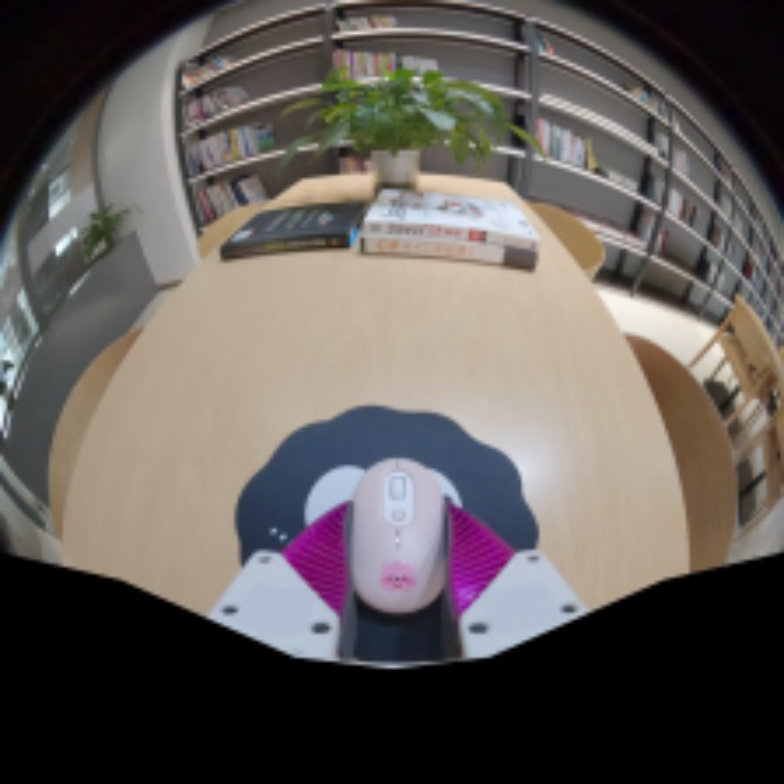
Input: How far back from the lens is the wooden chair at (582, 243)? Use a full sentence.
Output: The camera depth at the wooden chair at (582, 243) is 0.637 m.
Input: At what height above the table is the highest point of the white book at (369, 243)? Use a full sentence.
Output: The top of the white book at (369, 243) is 0.023 m above the table.
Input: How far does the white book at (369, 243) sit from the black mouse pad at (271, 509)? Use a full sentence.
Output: The black mouse pad at (271, 509) and the white book at (369, 243) are 0.376 m apart.
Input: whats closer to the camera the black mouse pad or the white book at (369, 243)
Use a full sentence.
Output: In this photo, of the black mouse pad and the white book at (369, 243), the one closer to the camera is the black mouse pad.
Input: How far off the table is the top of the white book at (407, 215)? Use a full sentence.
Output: The top of the white book at (407, 215) is 0.054 m above the table.
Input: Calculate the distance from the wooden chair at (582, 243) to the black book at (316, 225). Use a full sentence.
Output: The estimated distance from the black book at (316, 225) to the wooden chair at (582, 243) is 0.680 m.
